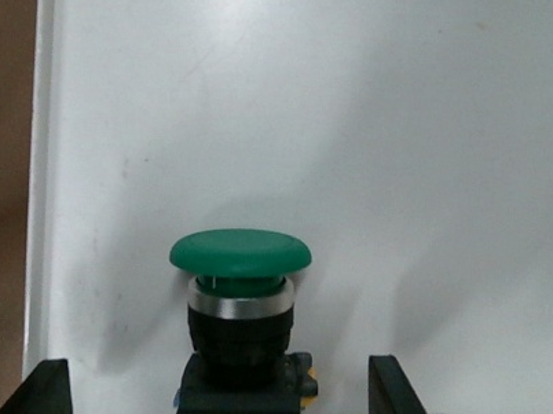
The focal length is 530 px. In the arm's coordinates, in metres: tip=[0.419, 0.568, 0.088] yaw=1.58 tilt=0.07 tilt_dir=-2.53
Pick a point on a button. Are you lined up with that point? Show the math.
Button: at (238, 362)
Spot straight below the gripper: (223, 353)
Gap right in the image: about 0.005 m
Gap up in the image: about -0.003 m
Image right, in the arm's axes = (cos(yaw), sin(yaw)) = (cos(1.58), sin(1.58)) = (-0.009, 1.000)
Image up, in the arm's axes = (-sin(yaw), cos(yaw)) = (-1.000, -0.009)
Move = gap right * image right + gap up * image up = 0.005 * (-0.009, 1.000) + (-0.003) * (-1.000, -0.009) = (0.003, 0.005) m
Target = tip + move = (0.419, 0.568) + (0.003, 0.005) = (0.422, 0.573) m
Length of the move = sqrt(0.003^2 + 0.005^2) = 0.006 m
Lined up (within 0.02 m)? 0.006 < 0.02, so yes
